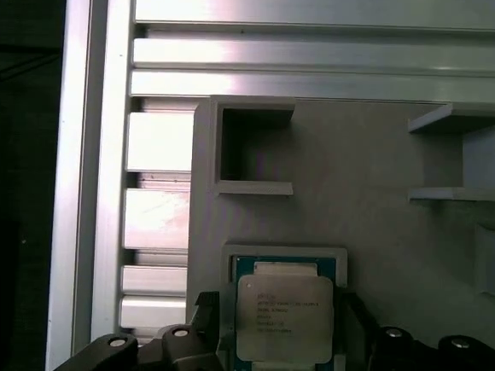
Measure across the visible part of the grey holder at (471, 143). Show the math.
Physical size ≈ 3.7 cm
Edges: (471, 104), (471, 199)
Apparent size = 199 - 104 = 95 px
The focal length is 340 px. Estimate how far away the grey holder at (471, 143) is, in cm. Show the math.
Depth = focal length * physical size / apparent size = 340 * 3.7 / 95 = 13.2 cm
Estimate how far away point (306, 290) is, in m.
0.150
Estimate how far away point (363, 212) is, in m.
0.167
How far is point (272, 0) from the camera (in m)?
0.180
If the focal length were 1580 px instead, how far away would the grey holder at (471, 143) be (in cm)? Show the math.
Depth = focal length * physical size / apparent size = 1580 * 3.7 / 95 = 61.5 cm
